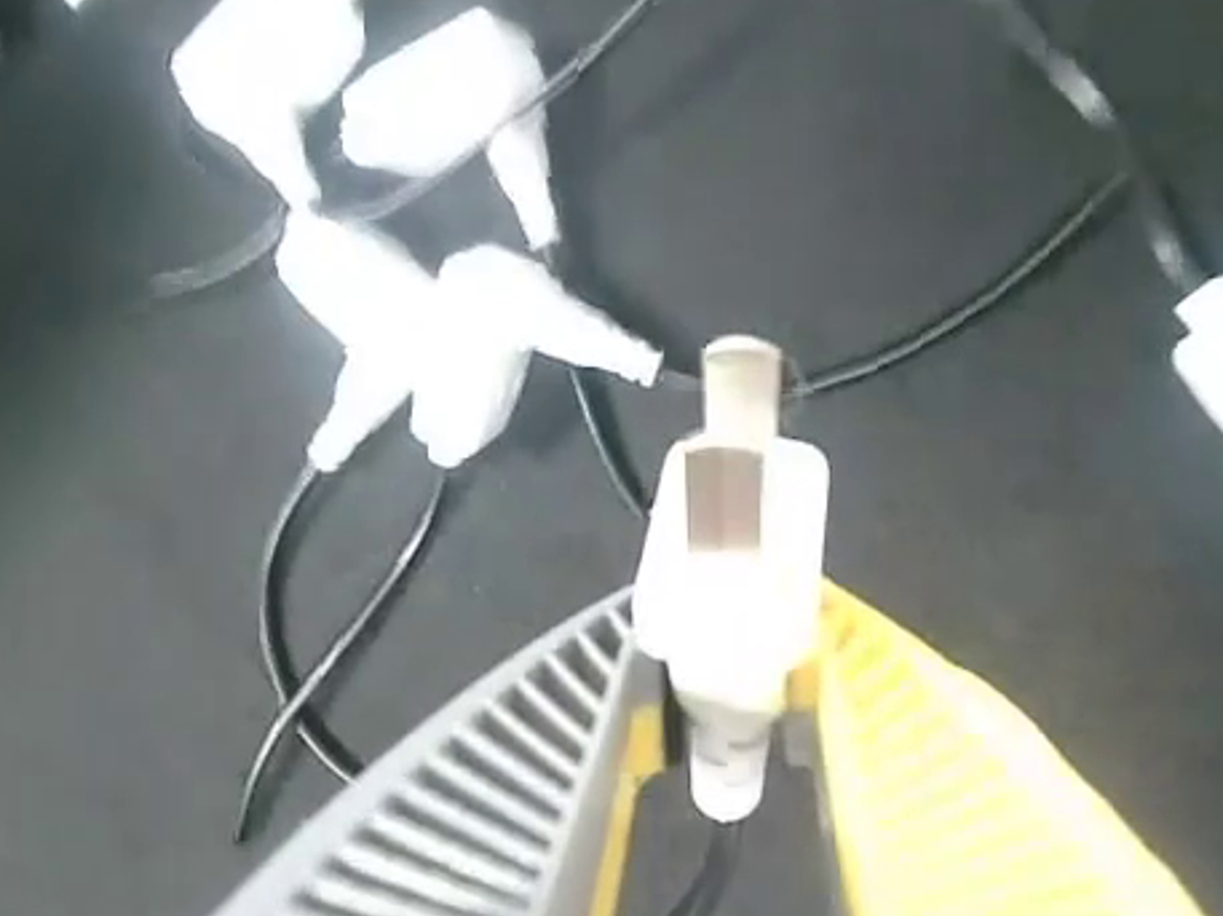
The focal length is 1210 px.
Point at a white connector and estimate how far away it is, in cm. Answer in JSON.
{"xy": [729, 569], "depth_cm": 11.0}
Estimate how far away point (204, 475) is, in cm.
36.9
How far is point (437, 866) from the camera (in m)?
0.086
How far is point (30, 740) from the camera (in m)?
0.379
